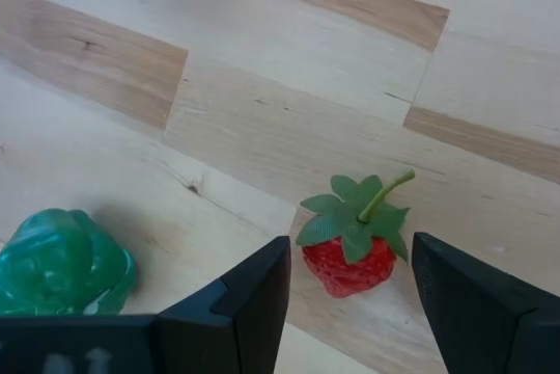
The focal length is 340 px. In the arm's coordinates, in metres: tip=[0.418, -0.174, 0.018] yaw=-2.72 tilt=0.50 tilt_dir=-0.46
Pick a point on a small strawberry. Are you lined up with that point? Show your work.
Small strawberry: pixel (351, 242)
Where the gripper would land: (349, 249)
Error right in the picture ≈ 0.002 m
Error up in the picture ≈ 0.004 m
Picture right, in the arm's axes = (cos(yaw), sin(yaw)) = (cos(-2.72), sin(-2.72)) = (-0.912, -0.409)
Picture up, in the arm's axes = (-sin(yaw), cos(yaw)) = (0.409, -0.912)
Move = error right × picture right + error up × picture up = 0.002 × (-0.912, -0.409) + 0.004 × (0.409, -0.912) = (0.000, -0.004) m
Target = tip + move = (0.418, -0.174) + (0.000, -0.004) = (0.418, -0.178) m
Distance to move = √(0.000² + (-0.004)²) = 0.004 m
Lined up (within 0.02 m)? 0.004 < 0.02, so yes
